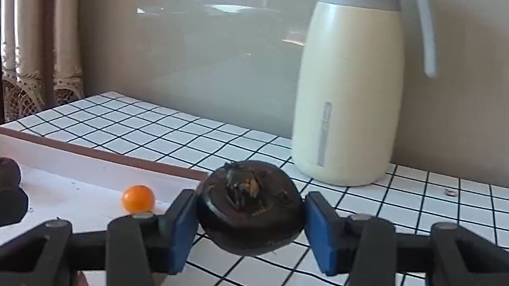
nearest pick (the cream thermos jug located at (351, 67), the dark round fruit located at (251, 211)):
The dark round fruit
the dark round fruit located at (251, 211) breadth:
3.5 centimetres
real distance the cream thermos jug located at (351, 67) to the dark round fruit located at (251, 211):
33.4 centimetres
